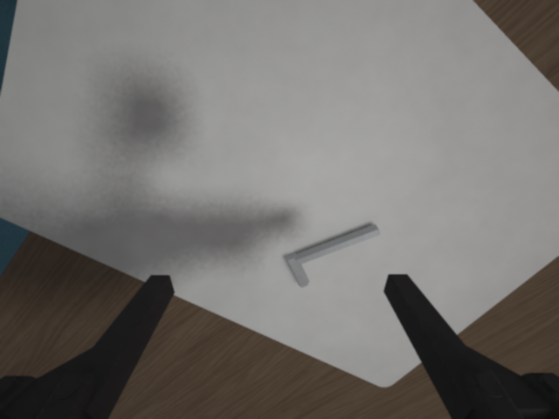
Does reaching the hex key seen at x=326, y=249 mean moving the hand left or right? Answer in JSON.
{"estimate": "right"}
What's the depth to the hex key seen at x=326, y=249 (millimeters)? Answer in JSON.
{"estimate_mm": 173}
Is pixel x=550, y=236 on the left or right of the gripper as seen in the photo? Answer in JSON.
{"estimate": "right"}
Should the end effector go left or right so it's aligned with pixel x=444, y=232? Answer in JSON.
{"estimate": "right"}
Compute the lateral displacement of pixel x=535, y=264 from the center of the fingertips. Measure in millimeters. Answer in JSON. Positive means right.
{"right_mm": 217}
